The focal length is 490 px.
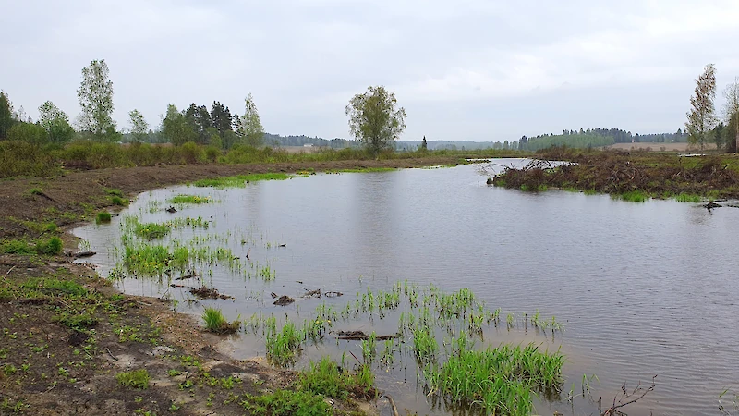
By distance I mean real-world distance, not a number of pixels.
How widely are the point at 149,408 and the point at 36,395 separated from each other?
1.07 metres

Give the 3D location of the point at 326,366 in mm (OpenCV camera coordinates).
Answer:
(-528, 1947, 6008)

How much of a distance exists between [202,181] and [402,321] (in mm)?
29050

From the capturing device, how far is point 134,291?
948 cm

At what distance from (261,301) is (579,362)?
5548 mm

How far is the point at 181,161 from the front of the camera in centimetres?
4281

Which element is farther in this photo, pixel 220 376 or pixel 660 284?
pixel 660 284

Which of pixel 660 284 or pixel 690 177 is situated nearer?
pixel 660 284

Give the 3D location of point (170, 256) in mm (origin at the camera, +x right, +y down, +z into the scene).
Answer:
(-4927, 1200, 12102)

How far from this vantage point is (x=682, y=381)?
6352mm

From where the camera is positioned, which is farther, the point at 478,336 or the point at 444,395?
the point at 478,336

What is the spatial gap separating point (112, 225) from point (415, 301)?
12.1 metres

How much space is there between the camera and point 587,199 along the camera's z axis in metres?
25.3

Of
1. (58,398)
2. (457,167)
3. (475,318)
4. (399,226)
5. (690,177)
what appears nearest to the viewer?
(58,398)

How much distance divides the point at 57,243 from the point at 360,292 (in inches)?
286

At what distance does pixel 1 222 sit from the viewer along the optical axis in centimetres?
1288

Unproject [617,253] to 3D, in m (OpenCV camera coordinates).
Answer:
(6.73, 1.24, 13.27)

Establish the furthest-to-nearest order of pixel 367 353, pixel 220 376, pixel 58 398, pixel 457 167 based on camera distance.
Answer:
pixel 457 167 > pixel 367 353 > pixel 220 376 > pixel 58 398

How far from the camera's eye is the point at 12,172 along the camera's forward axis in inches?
962

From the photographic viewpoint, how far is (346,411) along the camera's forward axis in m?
5.14

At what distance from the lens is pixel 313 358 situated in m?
6.79

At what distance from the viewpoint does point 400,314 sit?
868cm

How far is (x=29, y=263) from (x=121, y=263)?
76.7 inches
